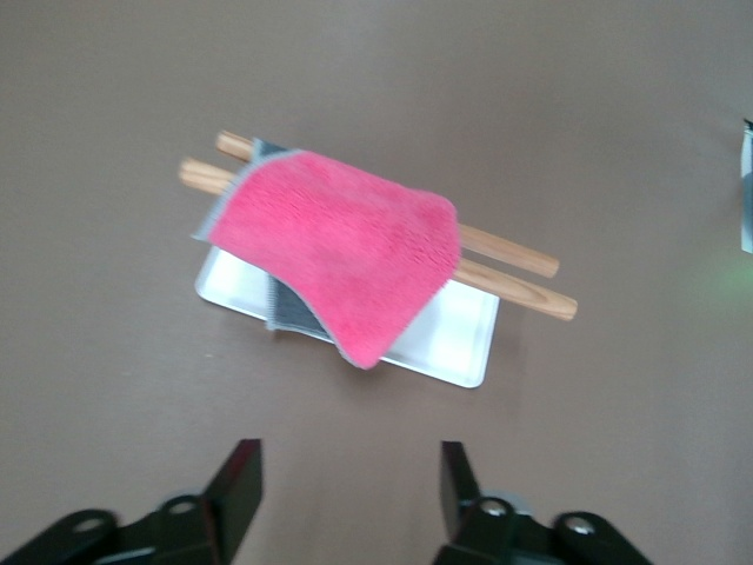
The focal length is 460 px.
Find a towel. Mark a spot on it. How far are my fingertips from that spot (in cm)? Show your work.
Where the fingertips would meet: pixel (351, 460), depth ~ 16.4 cm
Towel: pixel (365, 246), depth ~ 25.7 cm
Ahead = object depth - fingertip depth = 25.7 - 16.4 = 9.3 cm
Right of the fingertips ~ 0.2 cm
Down from the fingertips ~ -8.5 cm
Distance = sqrt(ahead**2 + right**2 + down**2) = sqrt(9.3**2 + 0.2**2 + (-8.5)**2) = 12.6 cm
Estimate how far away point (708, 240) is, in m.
0.48
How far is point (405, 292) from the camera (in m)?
0.26
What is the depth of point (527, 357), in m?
0.40
